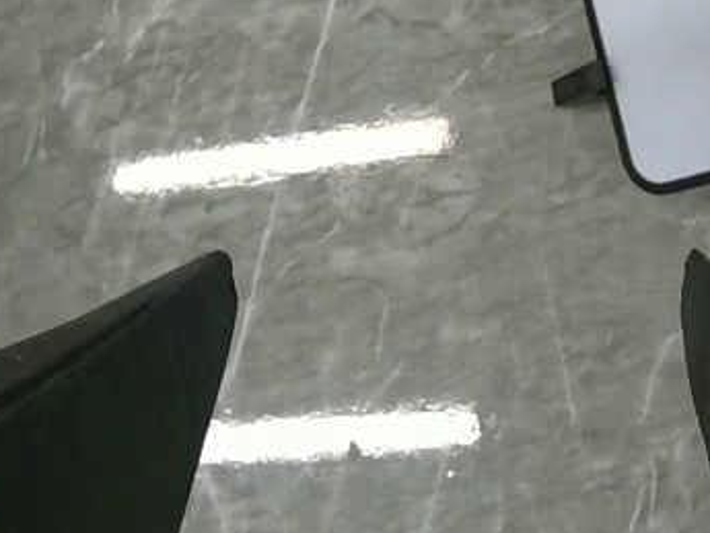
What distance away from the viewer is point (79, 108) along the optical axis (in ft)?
1.60

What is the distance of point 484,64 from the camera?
1.342 feet

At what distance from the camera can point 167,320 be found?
126 mm

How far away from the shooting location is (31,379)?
0.317ft

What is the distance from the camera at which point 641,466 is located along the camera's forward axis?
0.40 metres

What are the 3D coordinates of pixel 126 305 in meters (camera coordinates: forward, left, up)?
(0.123, 0.032, -0.005)

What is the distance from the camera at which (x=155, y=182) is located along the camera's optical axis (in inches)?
18.68

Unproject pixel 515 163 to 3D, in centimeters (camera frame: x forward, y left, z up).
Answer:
(40.7, -8.2, 5.3)

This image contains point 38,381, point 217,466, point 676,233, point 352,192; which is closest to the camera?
point 38,381

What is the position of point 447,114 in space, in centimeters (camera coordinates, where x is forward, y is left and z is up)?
(41.7, -4.8, 8.0)

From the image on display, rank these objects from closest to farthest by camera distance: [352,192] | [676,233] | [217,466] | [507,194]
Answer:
[676,233] → [507,194] → [352,192] → [217,466]

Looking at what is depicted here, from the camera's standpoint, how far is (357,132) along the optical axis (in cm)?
43.4

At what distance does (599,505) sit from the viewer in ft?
1.33

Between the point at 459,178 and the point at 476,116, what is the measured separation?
3.3cm

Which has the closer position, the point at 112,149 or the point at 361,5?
the point at 361,5

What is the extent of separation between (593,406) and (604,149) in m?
0.13

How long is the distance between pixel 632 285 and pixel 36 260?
0.34 metres

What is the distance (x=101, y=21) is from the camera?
480 millimetres

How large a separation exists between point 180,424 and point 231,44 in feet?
1.17

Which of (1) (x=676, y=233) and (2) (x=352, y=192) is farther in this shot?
(2) (x=352, y=192)

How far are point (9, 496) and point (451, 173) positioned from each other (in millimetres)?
347

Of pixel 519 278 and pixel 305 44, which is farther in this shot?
pixel 305 44

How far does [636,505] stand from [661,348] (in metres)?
0.08
